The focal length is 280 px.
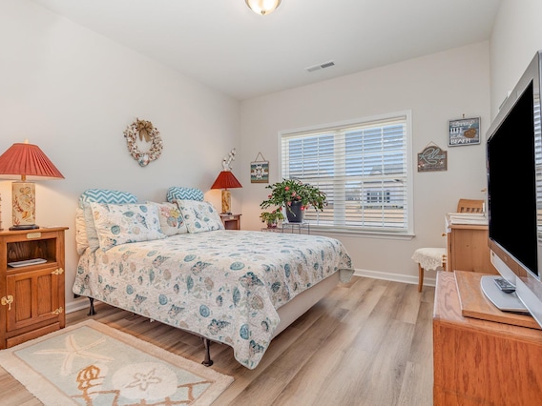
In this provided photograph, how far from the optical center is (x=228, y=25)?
2.75 metres

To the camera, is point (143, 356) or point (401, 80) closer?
point (143, 356)

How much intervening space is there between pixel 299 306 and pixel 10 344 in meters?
2.06

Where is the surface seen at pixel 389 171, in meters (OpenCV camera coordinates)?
(1.54, -0.41, 3.66)

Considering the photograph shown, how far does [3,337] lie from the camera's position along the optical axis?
191 centimetres

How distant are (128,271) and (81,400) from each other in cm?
90

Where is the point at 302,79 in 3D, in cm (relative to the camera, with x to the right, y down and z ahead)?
(45, -175, 399)

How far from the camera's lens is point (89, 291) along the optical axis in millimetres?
2519

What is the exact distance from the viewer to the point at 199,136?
4057 millimetres

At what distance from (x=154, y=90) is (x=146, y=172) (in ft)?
3.39

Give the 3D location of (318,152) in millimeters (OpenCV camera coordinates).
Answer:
(702, -761, 4192)

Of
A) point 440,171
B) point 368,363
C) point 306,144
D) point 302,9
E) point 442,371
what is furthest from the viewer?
point 306,144

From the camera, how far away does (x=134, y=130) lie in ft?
10.4

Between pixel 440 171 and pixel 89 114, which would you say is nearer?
pixel 89 114

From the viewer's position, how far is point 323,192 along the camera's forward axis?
13.6 ft

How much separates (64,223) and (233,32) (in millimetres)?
2496

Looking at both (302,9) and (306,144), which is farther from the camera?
(306,144)

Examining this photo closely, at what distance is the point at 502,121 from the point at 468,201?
2188mm

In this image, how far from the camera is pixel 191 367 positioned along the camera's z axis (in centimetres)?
173

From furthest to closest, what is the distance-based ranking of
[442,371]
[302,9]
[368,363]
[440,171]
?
1. [440,171]
2. [302,9]
3. [368,363]
4. [442,371]

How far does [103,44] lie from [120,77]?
0.34 metres

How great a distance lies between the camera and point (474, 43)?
3121 millimetres

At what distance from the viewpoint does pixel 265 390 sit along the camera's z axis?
1.54 metres
